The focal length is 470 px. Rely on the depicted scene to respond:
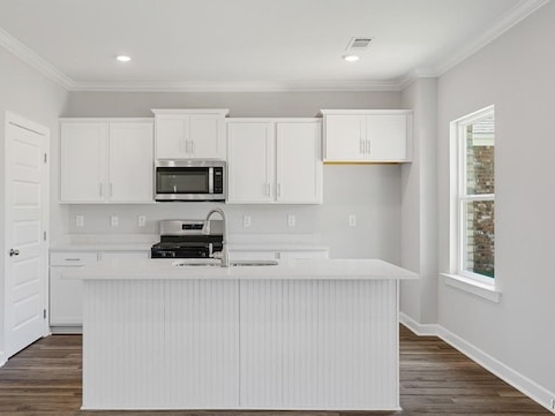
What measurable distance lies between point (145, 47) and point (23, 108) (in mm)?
1197

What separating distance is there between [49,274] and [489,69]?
4.27m

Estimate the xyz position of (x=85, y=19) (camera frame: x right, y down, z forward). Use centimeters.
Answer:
(-137, -136, 326)

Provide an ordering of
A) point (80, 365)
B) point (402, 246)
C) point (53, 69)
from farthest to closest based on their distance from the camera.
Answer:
point (402, 246) → point (53, 69) → point (80, 365)

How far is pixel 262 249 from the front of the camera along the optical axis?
470 centimetres

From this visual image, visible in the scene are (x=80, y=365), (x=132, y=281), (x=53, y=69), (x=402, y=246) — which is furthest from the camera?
(x=402, y=246)

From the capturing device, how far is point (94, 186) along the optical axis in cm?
473

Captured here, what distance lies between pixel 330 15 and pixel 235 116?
2.00m

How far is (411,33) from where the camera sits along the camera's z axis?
3.75m

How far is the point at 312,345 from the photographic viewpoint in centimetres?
283

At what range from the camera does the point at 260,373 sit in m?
2.81

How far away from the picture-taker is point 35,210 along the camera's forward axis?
13.5 ft

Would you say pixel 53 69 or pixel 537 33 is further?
pixel 53 69

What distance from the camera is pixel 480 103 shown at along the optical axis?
12.6ft

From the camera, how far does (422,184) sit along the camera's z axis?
184 inches

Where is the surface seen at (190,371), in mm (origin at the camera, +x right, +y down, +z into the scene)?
(-521, 984, 2774)

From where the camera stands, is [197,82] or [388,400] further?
[197,82]

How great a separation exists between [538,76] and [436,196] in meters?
1.70

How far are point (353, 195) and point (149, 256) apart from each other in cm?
233

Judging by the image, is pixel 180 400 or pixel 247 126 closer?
pixel 180 400

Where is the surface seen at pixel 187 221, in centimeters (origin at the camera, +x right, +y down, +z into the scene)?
(-98, 15, 502)

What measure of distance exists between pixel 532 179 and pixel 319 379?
6.22 ft

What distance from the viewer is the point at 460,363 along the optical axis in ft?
12.6
